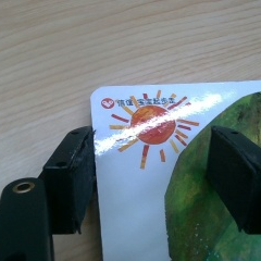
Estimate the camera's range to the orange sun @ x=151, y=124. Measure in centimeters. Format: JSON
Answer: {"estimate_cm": 11.3}
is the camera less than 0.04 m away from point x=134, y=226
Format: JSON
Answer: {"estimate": false}
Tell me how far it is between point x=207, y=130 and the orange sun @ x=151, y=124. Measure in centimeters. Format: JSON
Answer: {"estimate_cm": 2.7}
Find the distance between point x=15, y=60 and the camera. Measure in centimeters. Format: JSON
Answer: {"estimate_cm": 14.5}
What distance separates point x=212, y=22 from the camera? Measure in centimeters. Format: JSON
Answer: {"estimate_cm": 19.0}
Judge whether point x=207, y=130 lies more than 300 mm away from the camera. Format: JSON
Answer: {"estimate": false}
